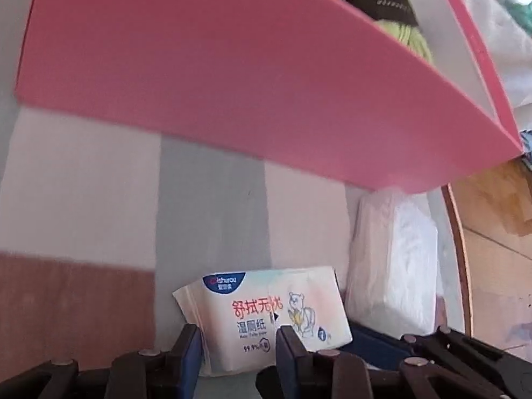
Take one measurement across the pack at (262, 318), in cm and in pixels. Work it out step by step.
Real size ~ 3.9 cm
Edge pixels: (250, 270), (274, 361)
Apparent size = sqrt((274 - 250)**2 + (361 - 270)**2) = 94 px
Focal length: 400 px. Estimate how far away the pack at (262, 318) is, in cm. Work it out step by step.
Depth = focal length * real size / apparent size = 400 * 3.9 / 94 = 16.6 cm
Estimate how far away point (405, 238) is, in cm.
24.7
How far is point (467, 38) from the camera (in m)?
0.250
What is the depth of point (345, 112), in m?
0.179
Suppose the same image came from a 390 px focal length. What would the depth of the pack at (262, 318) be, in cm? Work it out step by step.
Depth = focal length * real size / apparent size = 390 * 3.9 / 94 = 16.2 cm
